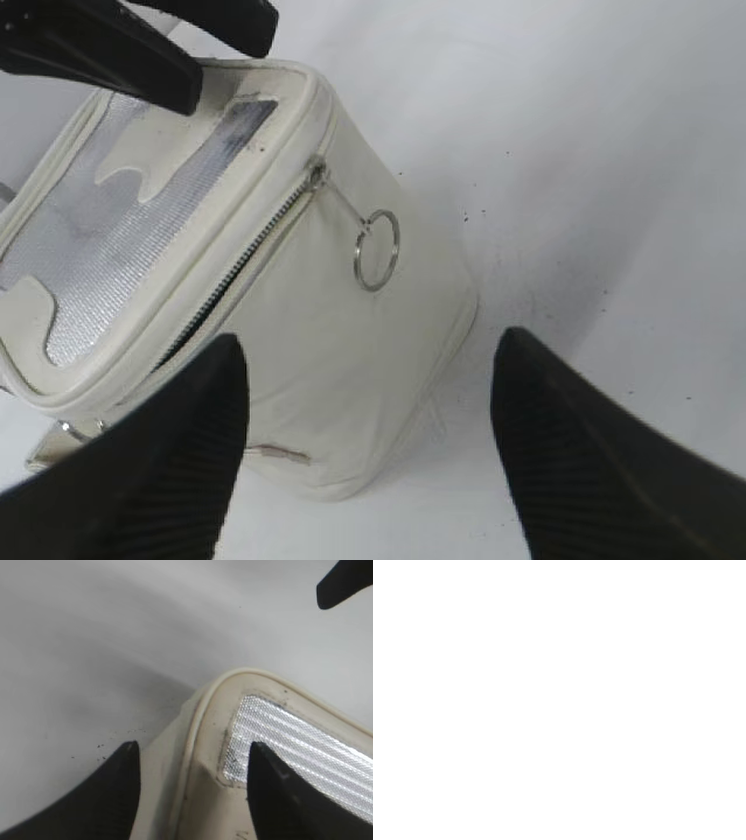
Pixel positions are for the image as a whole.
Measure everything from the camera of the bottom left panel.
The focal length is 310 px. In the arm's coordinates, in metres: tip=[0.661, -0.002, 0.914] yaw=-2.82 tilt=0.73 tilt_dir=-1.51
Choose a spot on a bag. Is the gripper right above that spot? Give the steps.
Bag: pixel (206, 720)
Spot straight below the gripper: (185, 771)
Gap right in the picture ≈ 0.011 m
Gap up in the picture ≈ 0.024 m
Picture right, in the arm's axes = (cos(yaw), sin(yaw)) = (cos(-2.82), sin(-2.82)) = (-0.949, -0.316)
Picture up, in the arm's axes = (-sin(yaw), cos(yaw)) = (0.316, -0.949)
Move = gap right × picture right + gap up × picture up = 0.011 × (-0.949, -0.316) + 0.024 × (0.316, -0.949) = (-0.003, -0.026) m
Goal = tip + move = (0.661, -0.002) + (-0.003, -0.026) = (0.658, -0.028) m
Distance to move = √((-0.003)² + (-0.026)²) = 0.026 m
Lined up (within 0.02 m)? 0.026 ≥ 0.02, so no
